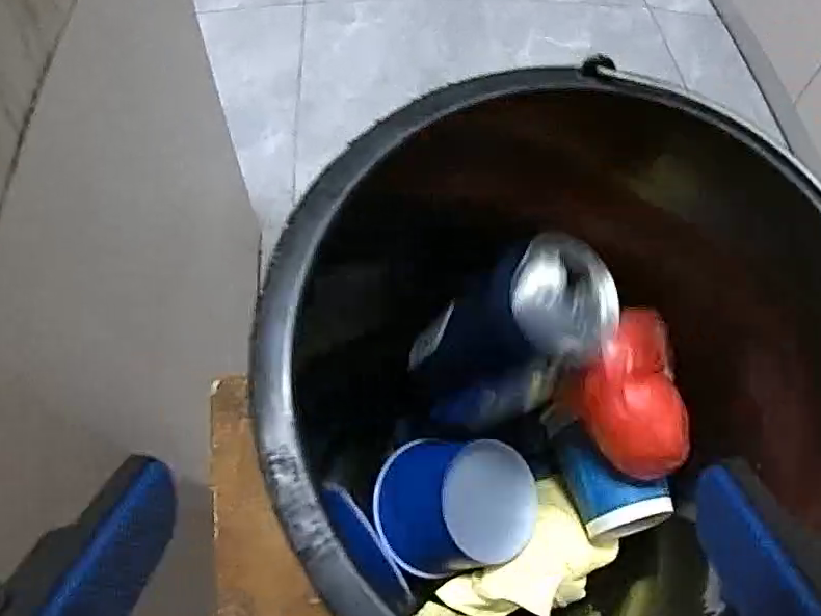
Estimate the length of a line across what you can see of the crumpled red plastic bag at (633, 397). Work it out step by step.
Actual span ~ 5.4 cm
Opposite edges: (573, 413), (676, 386)
Span in pixels = sqrt((676 - 573)**2 + (413 - 386)**2) = 106 px
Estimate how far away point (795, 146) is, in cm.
108.0
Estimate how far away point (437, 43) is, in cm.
117.9
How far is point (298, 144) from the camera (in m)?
1.047
